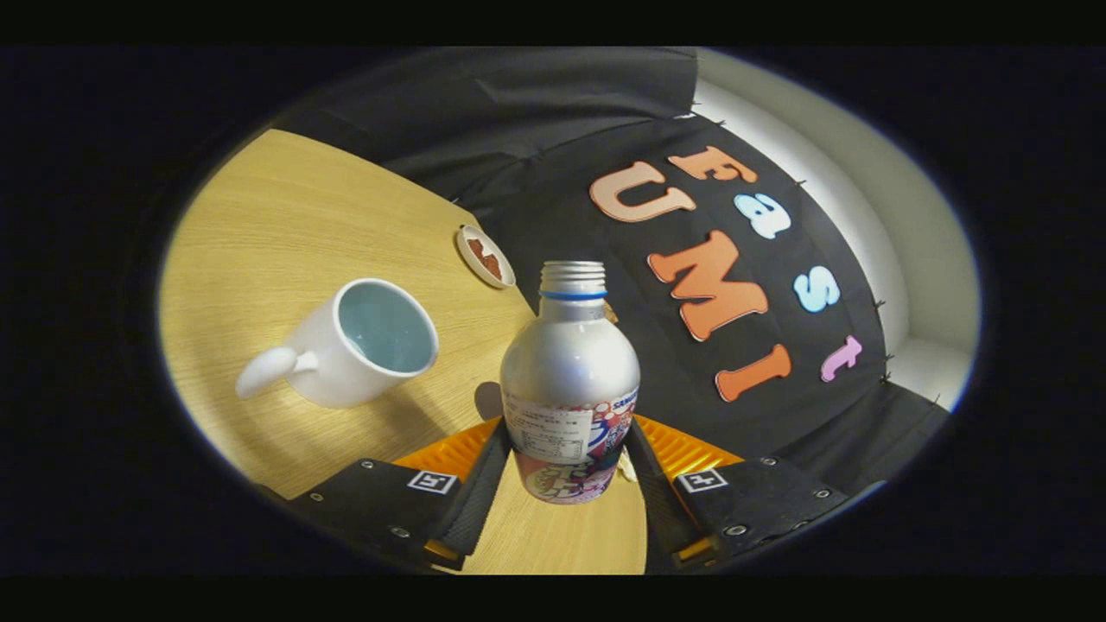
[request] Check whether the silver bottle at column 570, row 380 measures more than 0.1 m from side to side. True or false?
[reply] False.
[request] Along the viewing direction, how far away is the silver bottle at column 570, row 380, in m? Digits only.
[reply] 0.106
